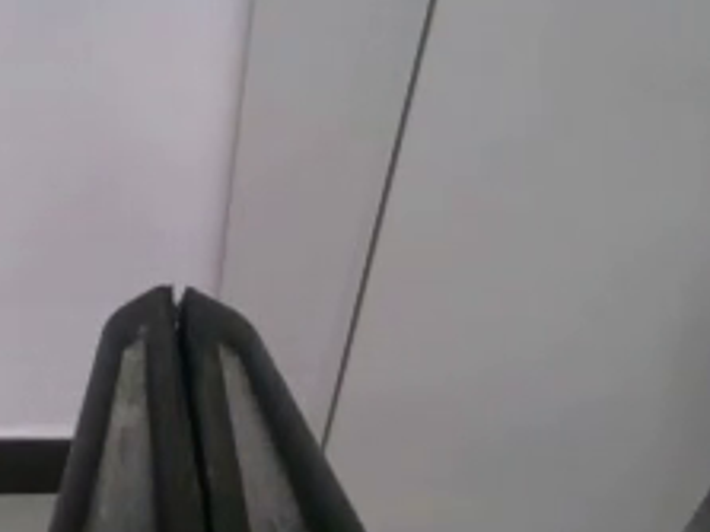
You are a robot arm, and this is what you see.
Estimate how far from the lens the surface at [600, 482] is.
528 mm.
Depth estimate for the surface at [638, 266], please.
438 mm.
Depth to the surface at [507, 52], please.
359 mm.
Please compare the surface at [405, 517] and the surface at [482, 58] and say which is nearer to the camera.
The surface at [482, 58].
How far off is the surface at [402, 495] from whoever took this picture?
496 mm.
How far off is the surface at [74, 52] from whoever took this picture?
550 mm.
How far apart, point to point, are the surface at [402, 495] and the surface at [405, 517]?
18 mm.
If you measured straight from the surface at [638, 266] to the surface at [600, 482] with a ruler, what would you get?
137 mm.
